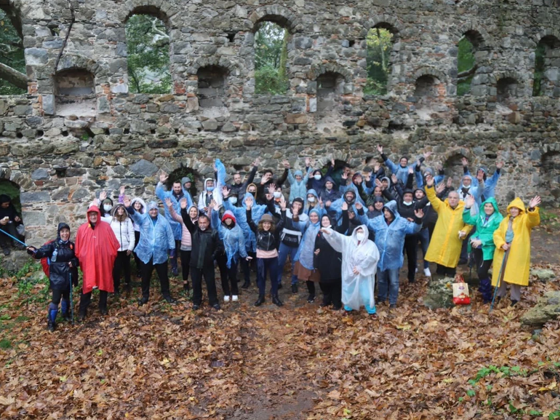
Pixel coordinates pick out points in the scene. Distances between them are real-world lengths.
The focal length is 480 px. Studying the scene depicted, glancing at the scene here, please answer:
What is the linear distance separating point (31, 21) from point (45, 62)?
85 cm

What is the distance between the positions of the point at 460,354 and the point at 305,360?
1.98 m

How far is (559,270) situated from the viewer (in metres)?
9.43

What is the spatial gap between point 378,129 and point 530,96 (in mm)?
5159

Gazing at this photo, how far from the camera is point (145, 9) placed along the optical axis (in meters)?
10.5

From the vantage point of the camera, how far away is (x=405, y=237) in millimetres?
8543

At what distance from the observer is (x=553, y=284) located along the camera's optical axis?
842 cm

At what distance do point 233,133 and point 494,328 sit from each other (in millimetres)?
7111

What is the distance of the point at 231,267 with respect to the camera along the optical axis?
322 inches

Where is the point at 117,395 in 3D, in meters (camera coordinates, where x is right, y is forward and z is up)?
(-1.95, 5.70, -2.23)

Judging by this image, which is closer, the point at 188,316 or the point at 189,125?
the point at 188,316

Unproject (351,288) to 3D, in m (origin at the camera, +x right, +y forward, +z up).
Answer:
(1.13, 7.56, -1.24)

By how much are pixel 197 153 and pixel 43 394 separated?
21.1ft

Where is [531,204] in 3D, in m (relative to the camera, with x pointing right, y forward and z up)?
(3.54, 6.81, 0.08)

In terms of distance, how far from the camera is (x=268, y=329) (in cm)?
744

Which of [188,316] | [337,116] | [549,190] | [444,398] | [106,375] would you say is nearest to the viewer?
[444,398]

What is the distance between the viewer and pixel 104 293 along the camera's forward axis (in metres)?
7.82

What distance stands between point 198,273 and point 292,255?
5.92 feet

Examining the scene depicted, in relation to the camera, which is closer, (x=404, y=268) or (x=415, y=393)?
(x=415, y=393)

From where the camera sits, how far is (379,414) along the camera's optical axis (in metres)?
4.90

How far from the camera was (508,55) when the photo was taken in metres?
13.7

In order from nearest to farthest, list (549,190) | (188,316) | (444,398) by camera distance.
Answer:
(444,398) → (188,316) → (549,190)

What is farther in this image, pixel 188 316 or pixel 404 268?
pixel 404 268
